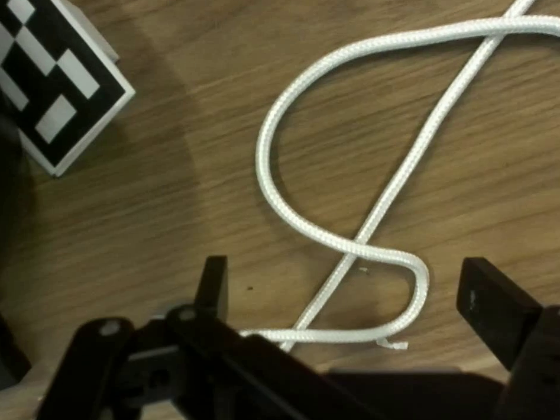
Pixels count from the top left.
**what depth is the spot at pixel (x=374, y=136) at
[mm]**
approximately 204 millimetres

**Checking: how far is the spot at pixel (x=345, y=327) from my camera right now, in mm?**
approximately 229 millimetres

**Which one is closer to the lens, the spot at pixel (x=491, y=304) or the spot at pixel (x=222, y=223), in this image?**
the spot at pixel (x=491, y=304)

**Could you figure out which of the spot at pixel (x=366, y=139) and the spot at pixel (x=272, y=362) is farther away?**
the spot at pixel (x=366, y=139)

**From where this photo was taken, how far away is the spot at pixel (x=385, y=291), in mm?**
approximately 224 millimetres

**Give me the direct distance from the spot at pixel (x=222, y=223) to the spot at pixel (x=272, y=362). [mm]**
approximately 129 millimetres

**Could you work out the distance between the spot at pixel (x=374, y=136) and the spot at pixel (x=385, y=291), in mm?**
approximately 79 millimetres

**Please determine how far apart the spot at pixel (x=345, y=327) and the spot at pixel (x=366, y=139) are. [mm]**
approximately 98 millimetres

